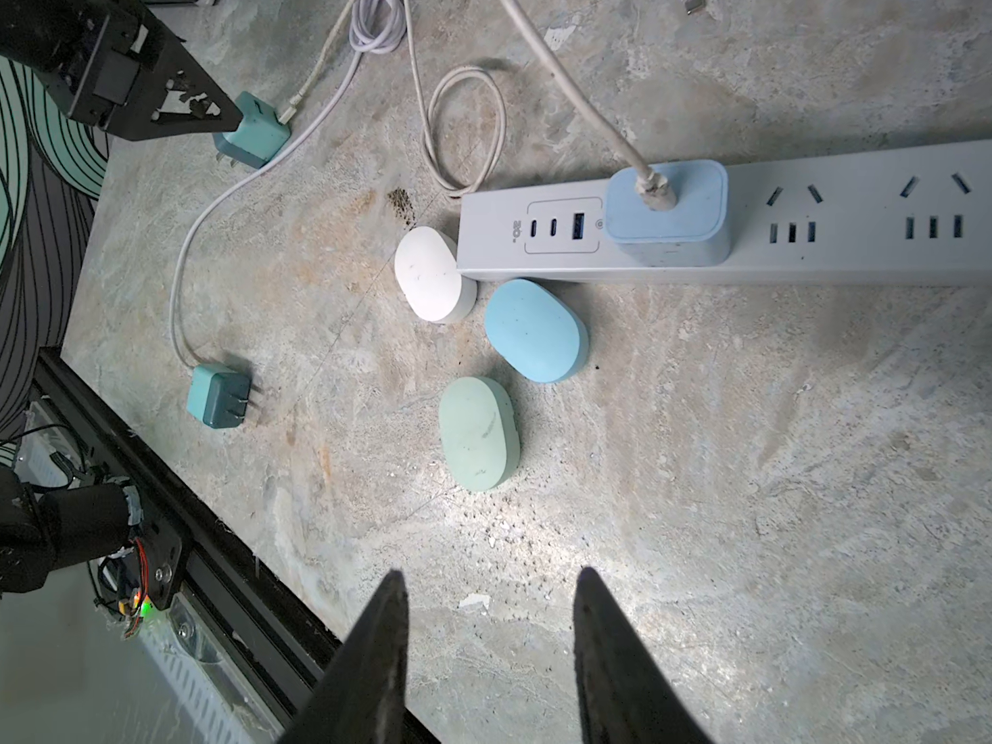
the power strip ahead of fingertips along the gripper's pointing direction ... 10.9 centimetres
Hand cam up/down from the tool axis for the power strip ... up
forward distance from the fingertips along the approach axis to the white case at <433, 273> ... 19.4 centimetres
lateral and vertical gripper move to the light-blue adapter ... 6.6 centimetres to the right, 5.0 centimetres up
the green case at <480, 433> from gripper fingertips ... 15.2 centimetres
camera depth of the blue case at <536, 330> ... 23.6 centimetres
